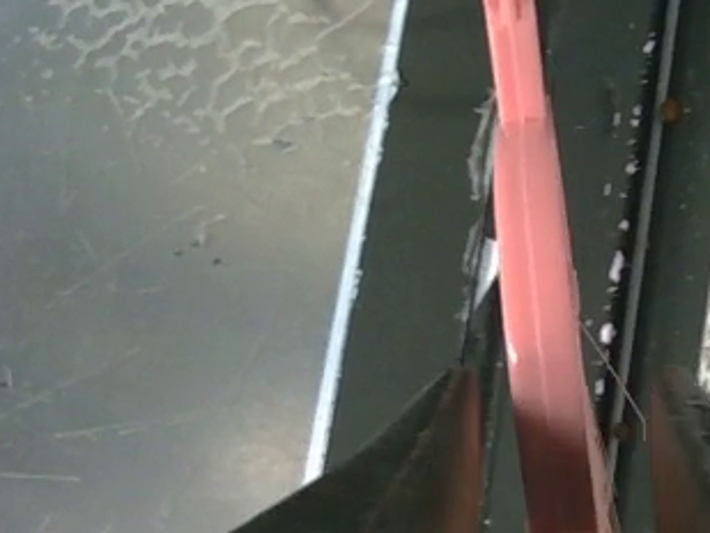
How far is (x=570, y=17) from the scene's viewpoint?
0.399 metres

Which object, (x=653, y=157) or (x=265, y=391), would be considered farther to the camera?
(x=265, y=391)

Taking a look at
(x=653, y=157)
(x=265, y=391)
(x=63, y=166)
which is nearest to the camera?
(x=653, y=157)

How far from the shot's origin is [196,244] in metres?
0.498

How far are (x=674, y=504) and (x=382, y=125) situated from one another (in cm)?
33.4

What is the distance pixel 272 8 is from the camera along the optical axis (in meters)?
0.505

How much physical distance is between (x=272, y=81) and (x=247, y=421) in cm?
16.1

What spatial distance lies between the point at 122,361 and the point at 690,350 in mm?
284

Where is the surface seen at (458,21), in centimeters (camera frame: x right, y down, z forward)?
(4.5, -10.6, 43.1)

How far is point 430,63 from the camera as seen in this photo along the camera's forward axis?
0.435 meters

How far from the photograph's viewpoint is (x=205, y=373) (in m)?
0.476

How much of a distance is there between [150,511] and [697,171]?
0.949ft

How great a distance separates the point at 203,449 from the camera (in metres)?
0.467

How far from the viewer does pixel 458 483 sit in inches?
5.57

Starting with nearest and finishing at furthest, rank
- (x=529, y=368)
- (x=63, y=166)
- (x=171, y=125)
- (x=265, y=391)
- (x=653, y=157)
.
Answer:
1. (x=529, y=368)
2. (x=653, y=157)
3. (x=265, y=391)
4. (x=171, y=125)
5. (x=63, y=166)

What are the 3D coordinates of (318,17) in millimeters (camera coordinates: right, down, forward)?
(-15, -118, 484)

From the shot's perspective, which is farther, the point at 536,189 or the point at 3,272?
the point at 3,272

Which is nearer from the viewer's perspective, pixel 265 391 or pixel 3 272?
pixel 265 391

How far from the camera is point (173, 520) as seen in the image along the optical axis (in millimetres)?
467

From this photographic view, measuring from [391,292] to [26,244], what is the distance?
24.5 cm

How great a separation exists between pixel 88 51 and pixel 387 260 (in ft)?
0.823

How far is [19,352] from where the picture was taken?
561 mm

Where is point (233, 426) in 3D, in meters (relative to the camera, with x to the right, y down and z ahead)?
(-0.051, 0.070, 0.459)
